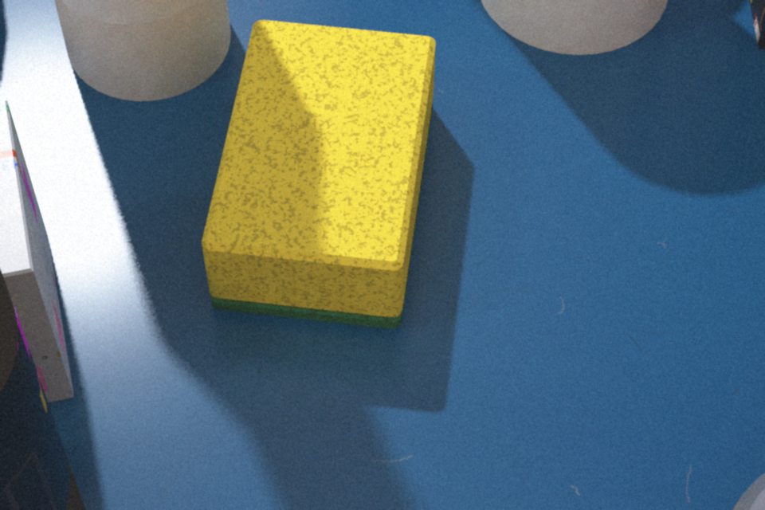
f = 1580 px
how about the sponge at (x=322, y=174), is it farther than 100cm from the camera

nope

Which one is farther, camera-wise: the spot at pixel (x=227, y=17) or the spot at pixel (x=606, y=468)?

The spot at pixel (x=227, y=17) is farther.

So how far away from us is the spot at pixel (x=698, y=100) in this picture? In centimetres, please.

That's 56.4cm.

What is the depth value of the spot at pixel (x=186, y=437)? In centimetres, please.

The spot at pixel (x=186, y=437) sits about 48.7cm away.

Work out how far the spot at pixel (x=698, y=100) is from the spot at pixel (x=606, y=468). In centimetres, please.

roughly 15.3cm

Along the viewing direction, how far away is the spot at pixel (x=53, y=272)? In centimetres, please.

Looks like 51.9cm.

